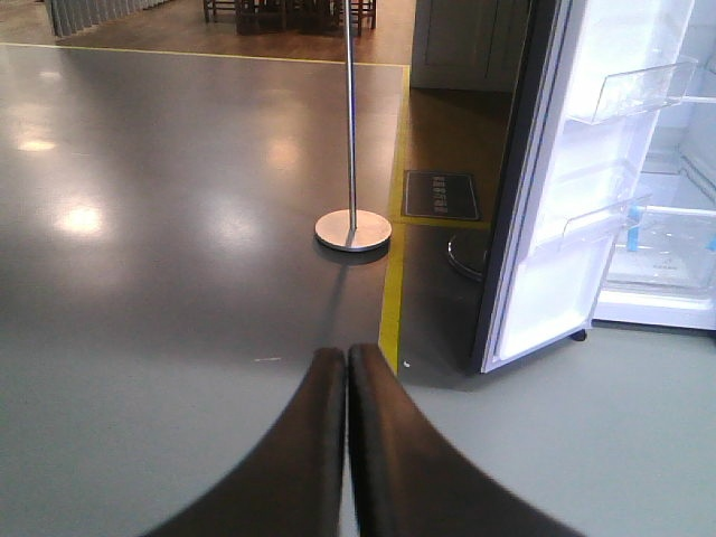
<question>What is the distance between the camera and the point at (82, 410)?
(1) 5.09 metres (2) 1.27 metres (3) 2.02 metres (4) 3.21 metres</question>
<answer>2</answer>
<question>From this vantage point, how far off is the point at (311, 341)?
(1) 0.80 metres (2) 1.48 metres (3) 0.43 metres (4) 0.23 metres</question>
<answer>2</answer>
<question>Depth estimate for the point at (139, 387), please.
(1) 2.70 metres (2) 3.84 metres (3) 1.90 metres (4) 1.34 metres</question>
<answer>4</answer>
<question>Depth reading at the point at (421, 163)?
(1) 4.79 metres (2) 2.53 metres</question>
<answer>2</answer>
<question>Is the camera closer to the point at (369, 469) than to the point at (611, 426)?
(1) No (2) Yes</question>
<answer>2</answer>
